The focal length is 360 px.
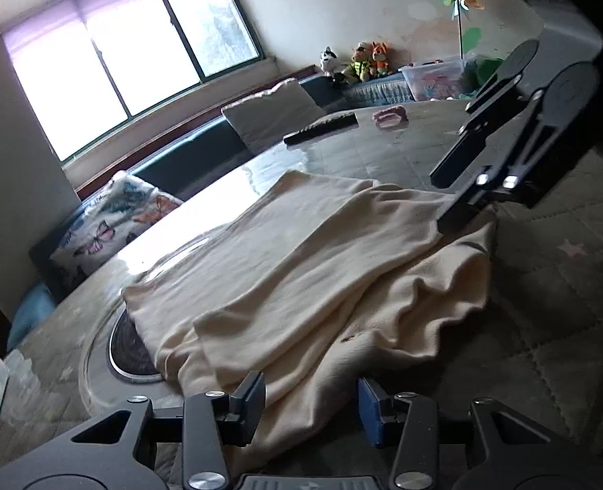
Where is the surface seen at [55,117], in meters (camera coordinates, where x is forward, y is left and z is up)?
(2.032, 1.812, 1.019)

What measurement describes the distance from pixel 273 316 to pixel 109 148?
254.2cm

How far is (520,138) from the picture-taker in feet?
0.501

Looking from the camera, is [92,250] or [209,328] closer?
[209,328]

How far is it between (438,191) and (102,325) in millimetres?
404

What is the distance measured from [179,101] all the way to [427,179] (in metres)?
2.643

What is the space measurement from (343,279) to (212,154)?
1916 millimetres

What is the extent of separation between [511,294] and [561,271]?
0.041 metres

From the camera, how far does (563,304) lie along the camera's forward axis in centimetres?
15.8

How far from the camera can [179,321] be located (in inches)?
11.86

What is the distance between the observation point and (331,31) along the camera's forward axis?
233.0cm

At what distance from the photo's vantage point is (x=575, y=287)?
16.3cm

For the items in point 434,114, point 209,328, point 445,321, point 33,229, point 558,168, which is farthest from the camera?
point 33,229

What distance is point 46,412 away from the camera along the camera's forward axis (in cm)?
26.1

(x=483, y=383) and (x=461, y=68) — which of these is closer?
(x=483, y=383)

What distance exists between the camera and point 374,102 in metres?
2.250

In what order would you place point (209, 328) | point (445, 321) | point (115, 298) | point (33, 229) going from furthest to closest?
point (33, 229) → point (115, 298) → point (209, 328) → point (445, 321)

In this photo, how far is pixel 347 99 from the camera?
7.896 feet

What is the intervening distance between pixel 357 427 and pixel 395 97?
2.279 meters

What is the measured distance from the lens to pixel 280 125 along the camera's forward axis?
2081 mm

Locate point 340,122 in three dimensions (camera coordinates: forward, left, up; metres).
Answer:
(0.709, -0.080, 0.258)

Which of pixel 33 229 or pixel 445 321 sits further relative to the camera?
pixel 33 229

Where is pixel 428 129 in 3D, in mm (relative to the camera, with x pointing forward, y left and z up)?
(497, -190, 181)
